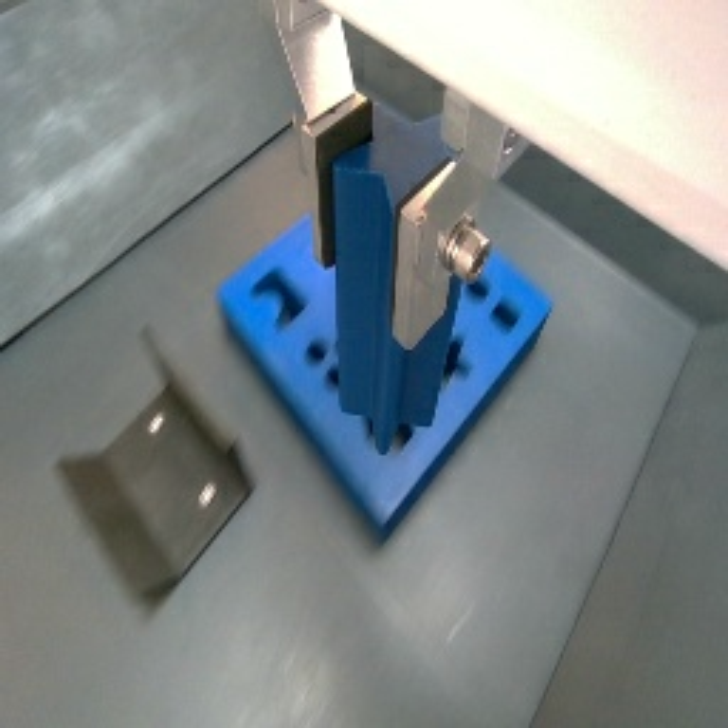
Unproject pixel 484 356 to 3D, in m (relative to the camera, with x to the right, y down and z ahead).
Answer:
(0.114, -0.005, 0.391)

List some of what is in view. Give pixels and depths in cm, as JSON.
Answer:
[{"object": "dark fixture", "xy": [160, 470], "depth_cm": 38.9}, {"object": "board", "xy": [280, 300], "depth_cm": 45.3}]

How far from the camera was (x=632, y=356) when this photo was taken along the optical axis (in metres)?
0.45

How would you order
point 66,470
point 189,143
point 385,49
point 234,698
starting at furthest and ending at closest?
point 385,49 > point 189,143 > point 66,470 > point 234,698

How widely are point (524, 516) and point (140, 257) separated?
1.479 ft

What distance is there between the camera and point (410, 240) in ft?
0.37

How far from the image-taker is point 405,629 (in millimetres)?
345

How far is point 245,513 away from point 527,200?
42.6 cm

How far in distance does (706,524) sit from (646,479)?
6.1 centimetres

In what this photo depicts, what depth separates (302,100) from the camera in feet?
0.41

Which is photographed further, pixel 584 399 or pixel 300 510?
pixel 584 399

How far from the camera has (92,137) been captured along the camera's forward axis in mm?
479

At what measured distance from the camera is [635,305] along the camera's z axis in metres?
0.48

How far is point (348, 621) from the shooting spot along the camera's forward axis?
1.138 feet

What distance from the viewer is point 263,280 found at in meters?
0.43

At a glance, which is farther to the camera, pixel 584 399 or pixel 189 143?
pixel 189 143

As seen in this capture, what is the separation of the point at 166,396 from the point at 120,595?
0.13 m

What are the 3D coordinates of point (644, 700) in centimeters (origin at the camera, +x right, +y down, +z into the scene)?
(18.4, 16.1, 28.0)
